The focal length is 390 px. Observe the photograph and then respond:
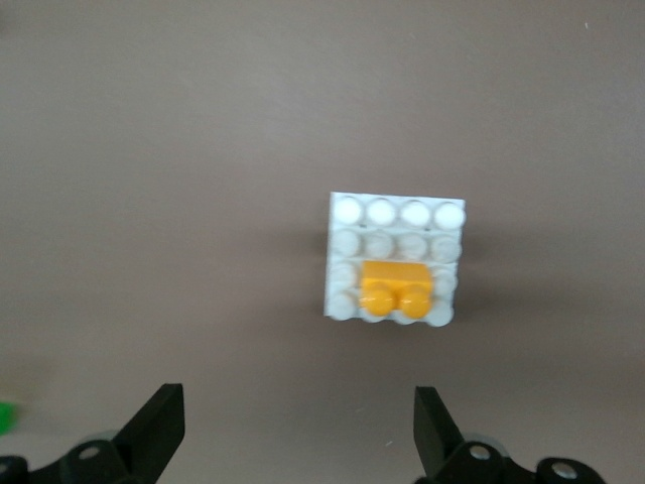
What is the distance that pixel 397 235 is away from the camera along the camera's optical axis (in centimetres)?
38.1

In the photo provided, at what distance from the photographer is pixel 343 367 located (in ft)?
1.40

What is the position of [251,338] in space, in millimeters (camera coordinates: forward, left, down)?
(422, 80, 99)

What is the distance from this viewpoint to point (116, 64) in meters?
0.37

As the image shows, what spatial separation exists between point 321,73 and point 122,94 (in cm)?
19.3

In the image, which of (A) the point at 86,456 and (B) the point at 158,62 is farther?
(B) the point at 158,62

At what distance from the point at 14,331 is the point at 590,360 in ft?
2.06

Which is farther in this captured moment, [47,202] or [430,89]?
[47,202]

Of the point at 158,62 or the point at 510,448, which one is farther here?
the point at 510,448

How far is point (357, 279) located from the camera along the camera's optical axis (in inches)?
15.18

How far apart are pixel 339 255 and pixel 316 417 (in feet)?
0.64

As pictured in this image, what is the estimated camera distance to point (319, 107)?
36.9 centimetres

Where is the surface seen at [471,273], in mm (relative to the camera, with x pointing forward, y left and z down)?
(398, -149, 28)

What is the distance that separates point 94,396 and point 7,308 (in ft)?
0.45

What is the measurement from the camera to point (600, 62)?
1.149ft

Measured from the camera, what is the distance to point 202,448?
454 mm

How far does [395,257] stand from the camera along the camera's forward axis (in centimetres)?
38.1

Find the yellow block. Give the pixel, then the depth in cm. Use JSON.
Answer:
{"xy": [395, 286], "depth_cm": 35.2}
